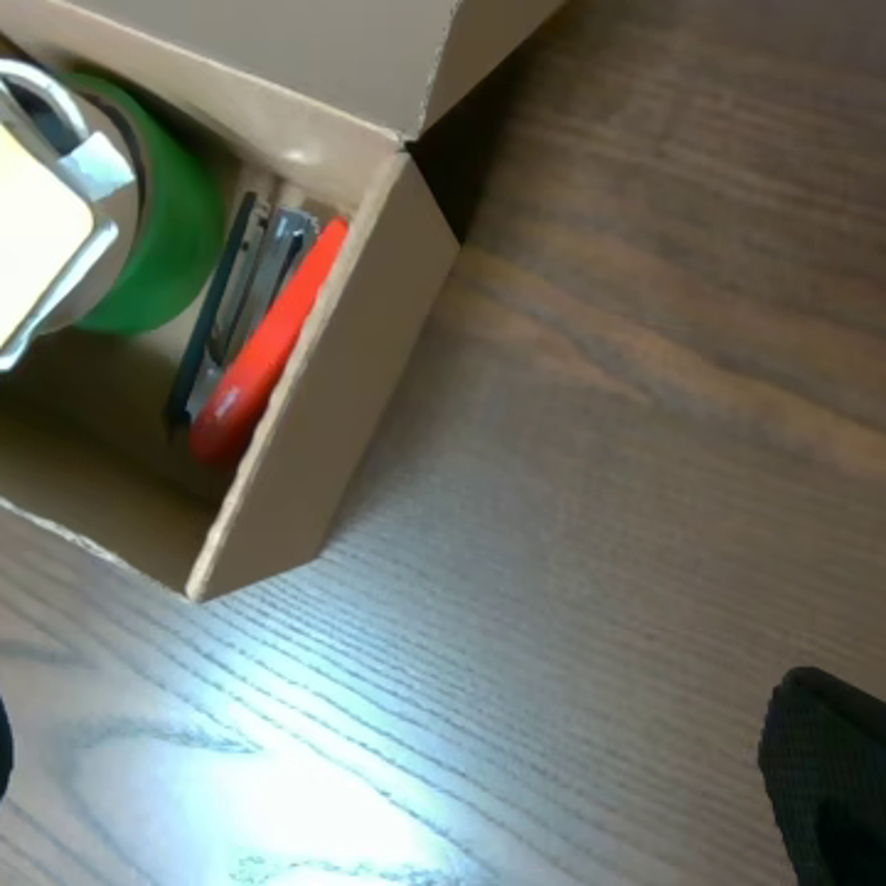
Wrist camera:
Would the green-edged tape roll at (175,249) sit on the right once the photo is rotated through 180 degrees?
Yes.

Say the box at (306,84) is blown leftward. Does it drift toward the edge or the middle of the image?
The edge.

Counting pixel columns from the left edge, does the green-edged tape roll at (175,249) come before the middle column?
Yes.

